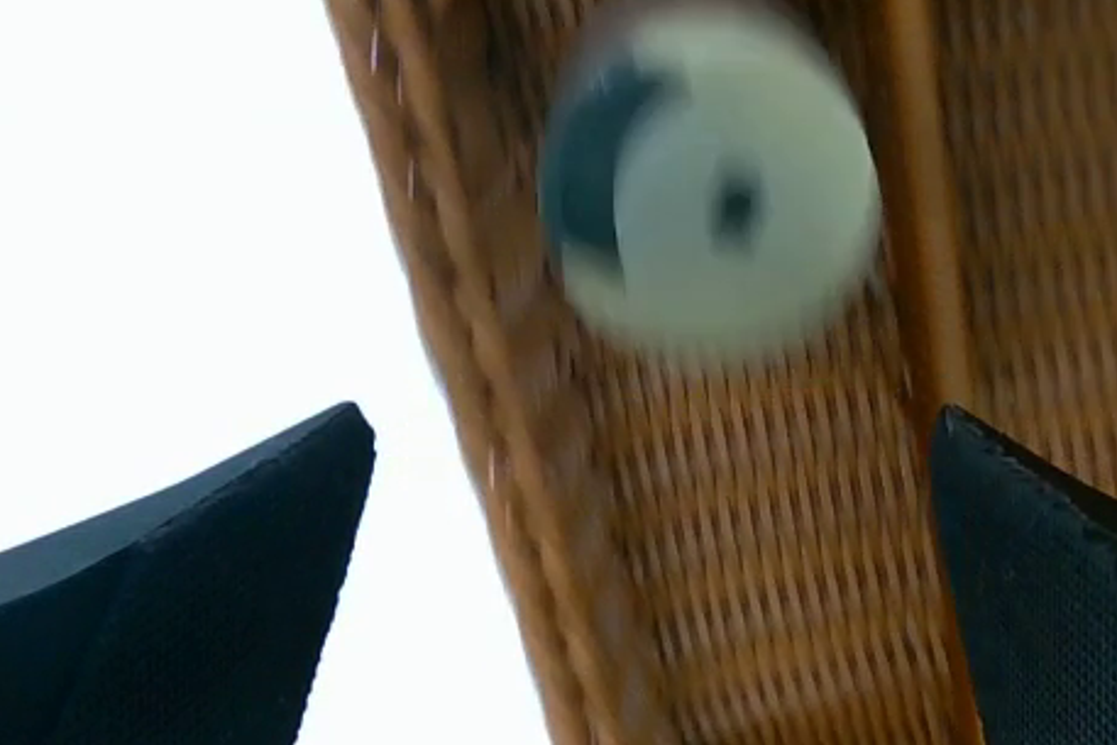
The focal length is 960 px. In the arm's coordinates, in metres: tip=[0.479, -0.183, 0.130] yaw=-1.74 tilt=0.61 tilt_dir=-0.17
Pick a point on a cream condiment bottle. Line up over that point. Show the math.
Cream condiment bottle: at (712, 196)
Spot straight below the gripper: (662, 263)
Gap right in the picture ~ 0.010 m
Gap up in the picture ~ 0.035 m
Picture right, in the arm's axes = (cos(yaw), sin(yaw)) = (cos(-1.74), sin(-1.74)) = (-0.168, -0.986)
Picture up, in the arm's axes = (-sin(yaw), cos(yaw)) = (0.986, -0.168)
Move = gap right * picture right + gap up * picture up = 0.010 * (-0.168, -0.986) + 0.035 * (0.986, -0.168) = (0.033, -0.016) m
Target = tip + move = (0.479, -0.183) + (0.033, -0.016) = (0.512, -0.199) m
Distance to move = sqrt(0.033**2 + (-0.016)**2) = 0.037 m
Lined up to begin with (within 0.02 m)? 0.037 >= 0.02, so no
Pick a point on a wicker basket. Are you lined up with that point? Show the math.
Wicker basket: at (1074, 155)
Spot straight below the gripper: (662, 263)
Gap right in the picture ~ 0.102 m
Gap up in the picture ~ 0.029 m
Picture right, in the arm's axes = (cos(yaw), sin(yaw)) = (cos(-1.74), sin(-1.74)) = (-0.168, -0.986)
Picture up, in the arm's axes = (-sin(yaw), cos(yaw)) = (0.986, -0.168)
Move = gap right * picture right + gap up * picture up = 0.102 * (-0.168, -0.986) + 0.029 * (0.986, -0.168) = (0.011, -0.105) m
Target = tip + move = (0.479, -0.183) + (0.011, -0.105) = (0.490, -0.288) m
Distance to move = sqrt(0.011**2 + (-0.105)**2) = 0.106 m
Lined up (within 0.02 m)? 0.106 >= 0.02, so no
